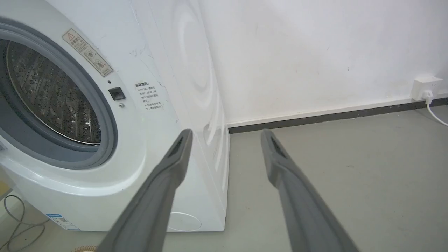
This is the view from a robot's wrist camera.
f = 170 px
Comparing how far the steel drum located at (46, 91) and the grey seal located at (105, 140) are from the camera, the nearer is the grey seal.
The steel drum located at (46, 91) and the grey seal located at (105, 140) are 33.7 cm apart.
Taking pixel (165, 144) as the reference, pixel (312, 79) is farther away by 42.2 cm.
